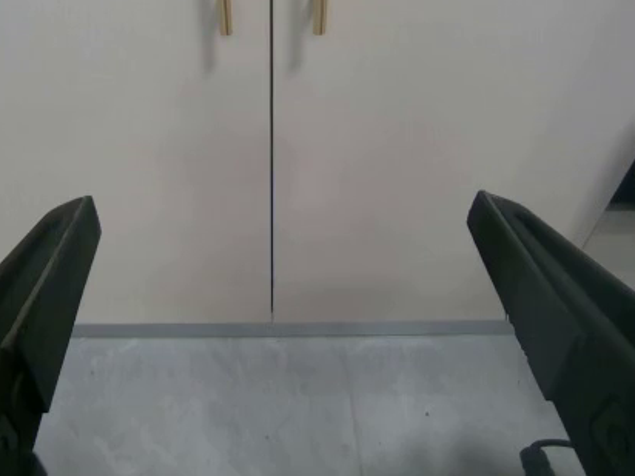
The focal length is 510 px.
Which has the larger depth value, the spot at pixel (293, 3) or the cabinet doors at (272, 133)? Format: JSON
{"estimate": "cabinet doors at (272, 133)"}
